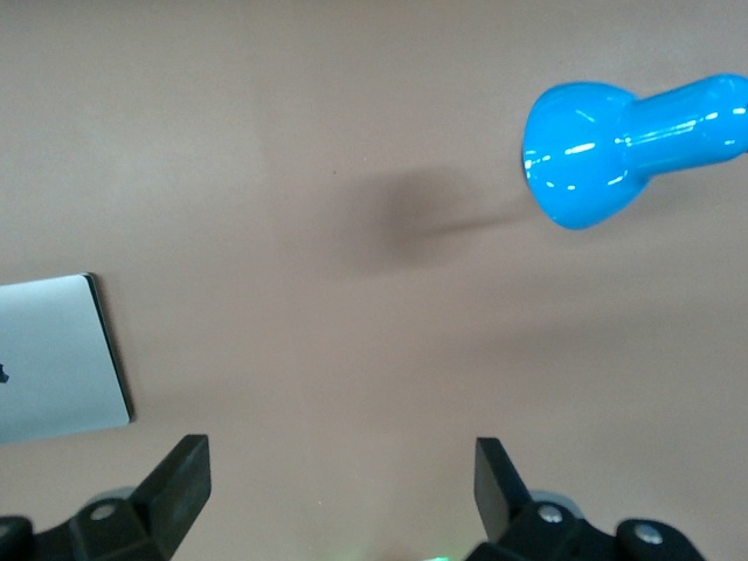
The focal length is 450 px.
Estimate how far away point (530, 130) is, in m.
0.365
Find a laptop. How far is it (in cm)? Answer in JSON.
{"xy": [61, 382], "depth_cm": 59.7}
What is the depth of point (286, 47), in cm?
54.2
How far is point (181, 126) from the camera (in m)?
0.553
